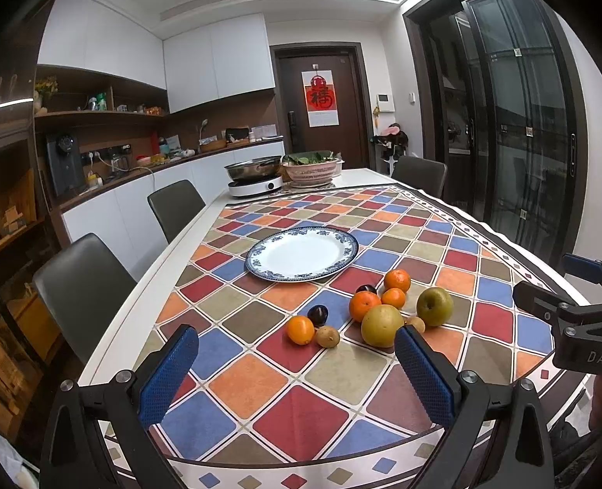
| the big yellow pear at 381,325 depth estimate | 232 millimetres |
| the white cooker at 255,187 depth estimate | 971 millimetres |
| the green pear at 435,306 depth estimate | 243 millimetres |
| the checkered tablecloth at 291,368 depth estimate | 239 millimetres |
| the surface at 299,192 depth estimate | 970 millimetres |
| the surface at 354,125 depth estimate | 2429 millimetres |
